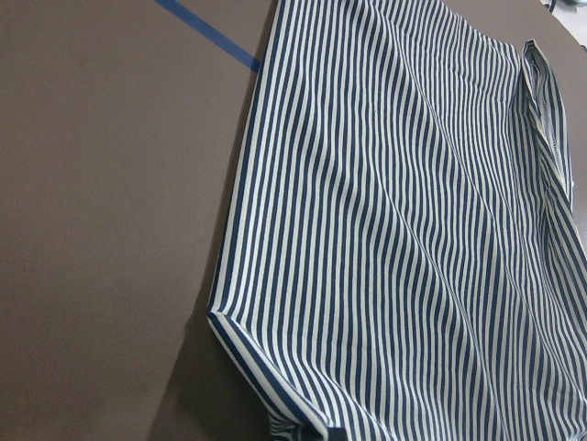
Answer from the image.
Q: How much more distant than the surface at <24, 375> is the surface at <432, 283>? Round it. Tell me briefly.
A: Looks like 13 cm.
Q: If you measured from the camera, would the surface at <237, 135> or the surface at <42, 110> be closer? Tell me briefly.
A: Should be the surface at <42, 110>.
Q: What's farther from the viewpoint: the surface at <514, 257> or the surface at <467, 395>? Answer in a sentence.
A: The surface at <514, 257> is deeper.
